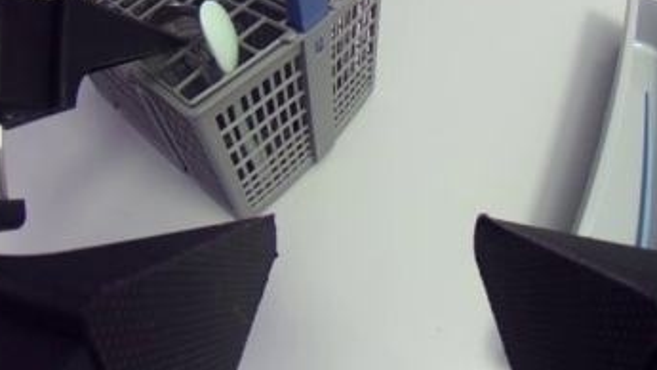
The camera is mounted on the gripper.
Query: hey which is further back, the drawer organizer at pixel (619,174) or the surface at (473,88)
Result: surface at (473,88)
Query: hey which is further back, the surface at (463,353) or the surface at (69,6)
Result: surface at (463,353)
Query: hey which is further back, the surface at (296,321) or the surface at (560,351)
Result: surface at (296,321)
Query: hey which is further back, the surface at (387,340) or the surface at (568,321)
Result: surface at (387,340)
